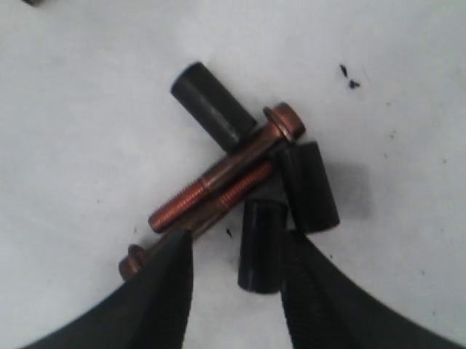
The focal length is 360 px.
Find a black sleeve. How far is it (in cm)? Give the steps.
Location: (261, 247)
Opposite edges: (258, 293), (267, 199)
Size in the image = √((267 − 258)² + (293 − 199)²) = 94 px
Actual size ≈ 3.6 cm
Depth = focal length × actual size / size in the image = 360 × 3.6 / 94 = 13.8 cm
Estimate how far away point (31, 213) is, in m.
0.152
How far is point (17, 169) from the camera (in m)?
0.152
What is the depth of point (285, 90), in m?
0.156
